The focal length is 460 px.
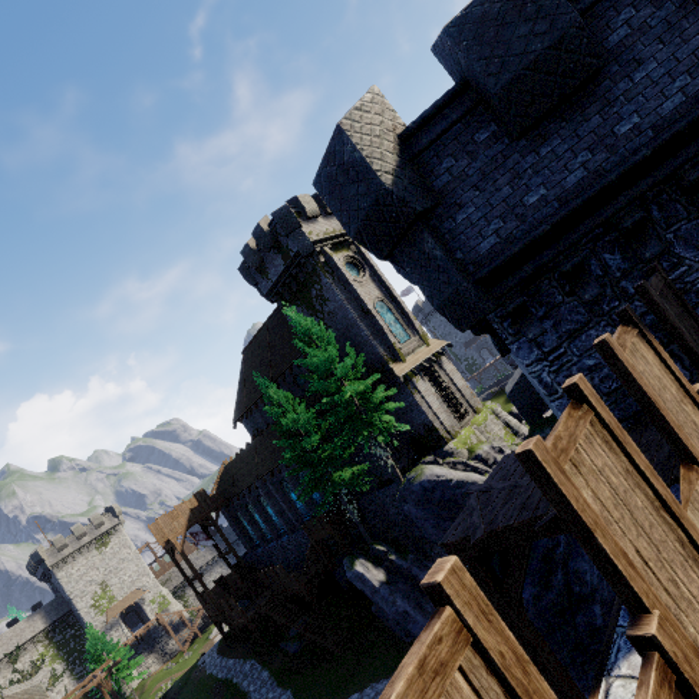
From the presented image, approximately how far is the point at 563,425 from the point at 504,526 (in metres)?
4.46

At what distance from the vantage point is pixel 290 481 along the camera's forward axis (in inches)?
1515

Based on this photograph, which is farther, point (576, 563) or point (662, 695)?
point (576, 563)

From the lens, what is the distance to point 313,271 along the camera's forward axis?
33156 millimetres

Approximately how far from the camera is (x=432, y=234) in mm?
7099

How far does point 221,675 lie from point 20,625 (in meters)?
40.4

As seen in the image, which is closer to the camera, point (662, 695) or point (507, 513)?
point (662, 695)

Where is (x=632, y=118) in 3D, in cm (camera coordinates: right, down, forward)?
(395, -322, 635)

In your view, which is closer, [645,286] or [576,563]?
[645,286]

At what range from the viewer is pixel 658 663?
225 cm

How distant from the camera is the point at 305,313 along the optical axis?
3523cm

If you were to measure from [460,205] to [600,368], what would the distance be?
3356mm

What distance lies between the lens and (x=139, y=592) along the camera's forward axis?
219ft

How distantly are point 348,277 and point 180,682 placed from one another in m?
43.1

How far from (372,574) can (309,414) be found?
1088 cm

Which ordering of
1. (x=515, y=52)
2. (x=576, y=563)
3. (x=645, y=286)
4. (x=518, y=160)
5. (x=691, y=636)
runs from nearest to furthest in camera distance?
(x=691, y=636), (x=645, y=286), (x=515, y=52), (x=518, y=160), (x=576, y=563)

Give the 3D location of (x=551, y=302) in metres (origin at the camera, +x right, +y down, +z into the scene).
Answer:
(3.22, -0.75, 7.19)

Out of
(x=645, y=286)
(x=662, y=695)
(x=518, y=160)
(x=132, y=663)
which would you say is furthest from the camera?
(x=132, y=663)

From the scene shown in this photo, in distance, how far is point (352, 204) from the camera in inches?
295

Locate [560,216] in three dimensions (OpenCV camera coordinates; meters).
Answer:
(3.07, -1.93, 6.61)

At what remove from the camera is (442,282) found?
7.26 m

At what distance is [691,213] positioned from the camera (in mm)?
6612

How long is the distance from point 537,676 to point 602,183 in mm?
6570
